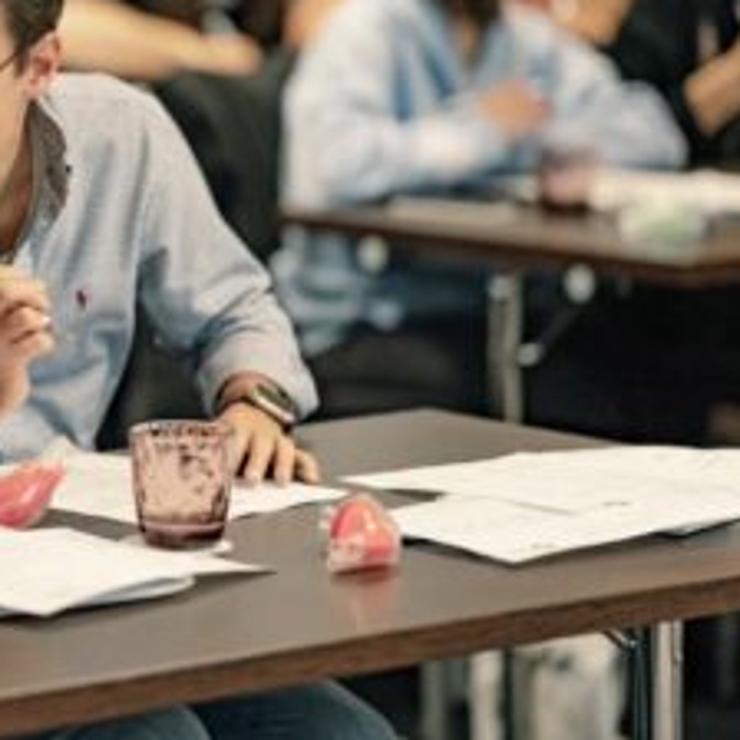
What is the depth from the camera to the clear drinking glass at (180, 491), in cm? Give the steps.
Opposite edges: (180, 420), (180, 547)
Actual size across the line of sight ≈ 10.5 cm
Apparent size = 547 − 420 = 127 px
Focal length ≈ 3250 px
Distance = focal length × actual size ÷ apparent size = 3250 × 10.5 ÷ 127 = 268.7 cm
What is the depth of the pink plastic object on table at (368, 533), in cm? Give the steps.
Opposite edges: (362, 493), (362, 573)
Actual size across the line of sight ≈ 6.4 cm
Apparent size = 573 − 493 = 80 px
Distance = focal length × actual size ÷ apparent size = 3250 × 6.4 ÷ 80 = 260.0 cm
